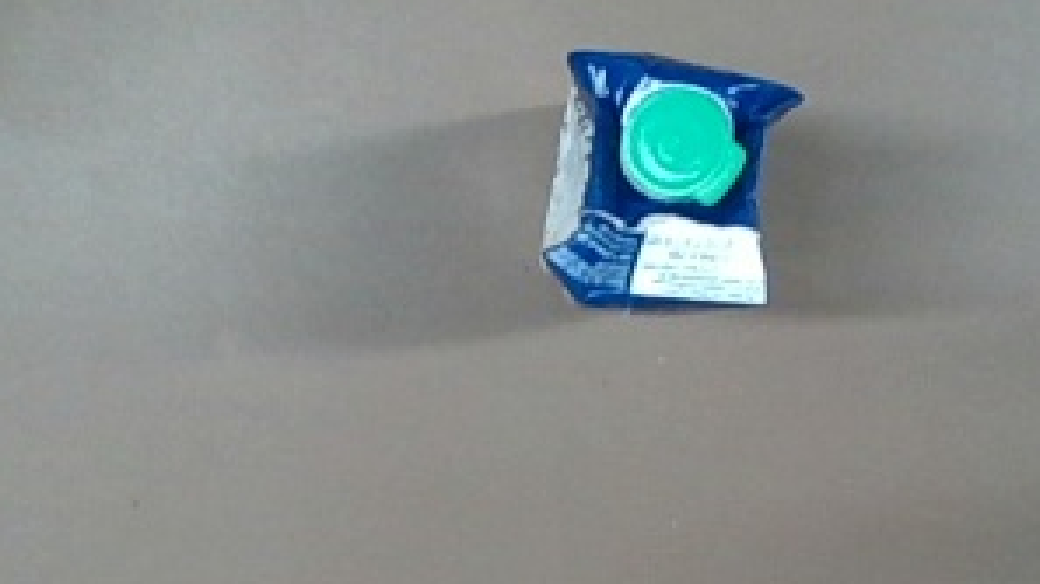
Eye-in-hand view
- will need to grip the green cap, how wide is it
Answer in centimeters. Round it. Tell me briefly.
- 3cm
